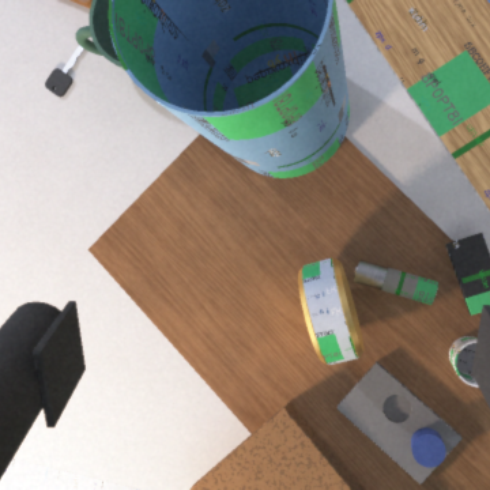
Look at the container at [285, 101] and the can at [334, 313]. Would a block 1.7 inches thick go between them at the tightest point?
Yep
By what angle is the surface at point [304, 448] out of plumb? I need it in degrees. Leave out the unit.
89
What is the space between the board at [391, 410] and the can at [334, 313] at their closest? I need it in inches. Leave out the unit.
0.9
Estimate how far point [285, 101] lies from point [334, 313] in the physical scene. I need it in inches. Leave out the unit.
7.1
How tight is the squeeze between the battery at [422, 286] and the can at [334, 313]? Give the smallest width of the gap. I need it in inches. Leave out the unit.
0.2
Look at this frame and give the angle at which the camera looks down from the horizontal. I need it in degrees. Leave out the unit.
76
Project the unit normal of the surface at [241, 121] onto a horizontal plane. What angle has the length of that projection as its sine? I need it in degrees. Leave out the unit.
90
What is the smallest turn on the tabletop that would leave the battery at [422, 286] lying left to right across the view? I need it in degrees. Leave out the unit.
17
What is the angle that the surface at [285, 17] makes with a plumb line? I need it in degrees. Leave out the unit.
1
